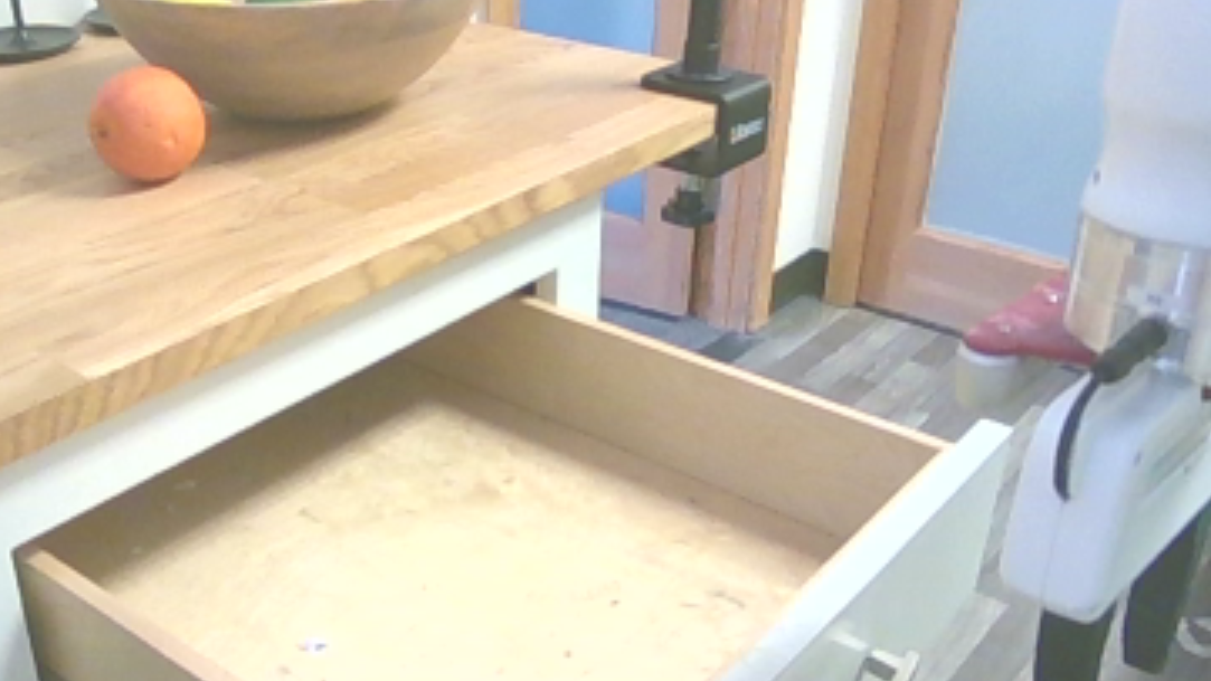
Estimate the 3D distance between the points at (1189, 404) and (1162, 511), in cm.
4.2
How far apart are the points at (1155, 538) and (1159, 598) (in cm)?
11.9
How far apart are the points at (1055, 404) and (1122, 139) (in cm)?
9.7
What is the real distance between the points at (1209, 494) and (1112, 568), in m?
0.105
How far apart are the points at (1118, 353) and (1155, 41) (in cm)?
10.4
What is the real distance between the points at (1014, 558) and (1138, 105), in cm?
16.1
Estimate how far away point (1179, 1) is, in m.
0.426
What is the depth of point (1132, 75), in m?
0.447
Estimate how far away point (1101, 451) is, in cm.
43.7
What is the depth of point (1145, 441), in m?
0.434
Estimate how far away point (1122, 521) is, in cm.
43.9
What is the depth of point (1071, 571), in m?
0.450
